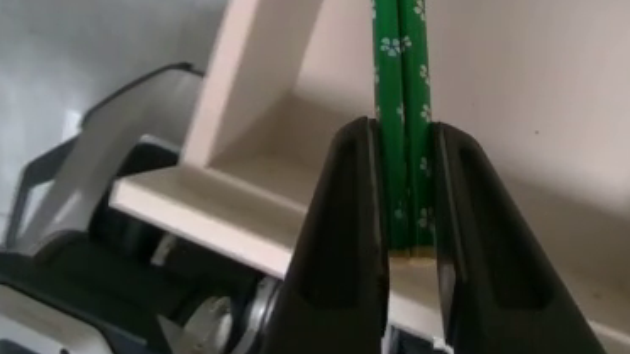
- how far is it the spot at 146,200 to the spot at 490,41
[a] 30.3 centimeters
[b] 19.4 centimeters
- a
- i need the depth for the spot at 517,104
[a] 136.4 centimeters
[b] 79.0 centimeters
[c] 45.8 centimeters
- c
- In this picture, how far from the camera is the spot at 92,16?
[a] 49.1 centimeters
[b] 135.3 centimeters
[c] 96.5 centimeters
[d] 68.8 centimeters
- c
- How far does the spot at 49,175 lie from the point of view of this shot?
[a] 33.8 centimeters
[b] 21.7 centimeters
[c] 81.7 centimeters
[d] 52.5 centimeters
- c
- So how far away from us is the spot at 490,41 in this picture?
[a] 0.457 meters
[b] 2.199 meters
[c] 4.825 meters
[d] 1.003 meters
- a
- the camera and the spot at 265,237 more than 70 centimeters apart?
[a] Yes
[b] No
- b
